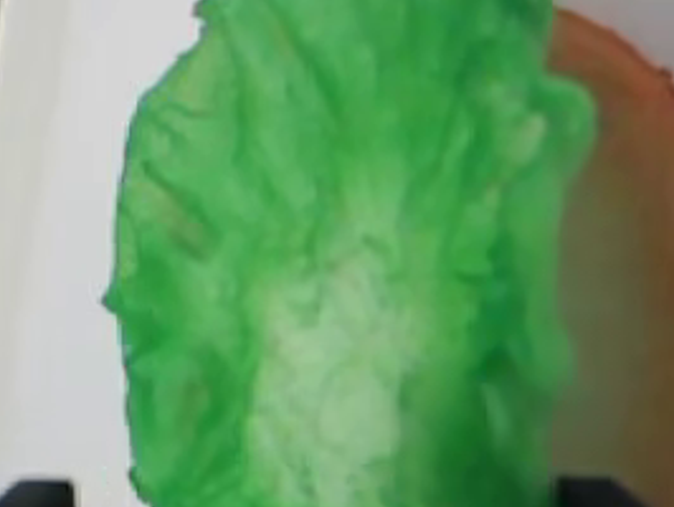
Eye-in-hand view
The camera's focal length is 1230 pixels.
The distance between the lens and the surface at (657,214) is 16.1 cm.
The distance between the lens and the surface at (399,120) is 12.0 cm.
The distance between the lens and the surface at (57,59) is 23.7 cm.
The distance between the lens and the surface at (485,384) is 11.4 cm.
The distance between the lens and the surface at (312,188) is 12.1 cm.
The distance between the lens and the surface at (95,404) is 24.5 cm.
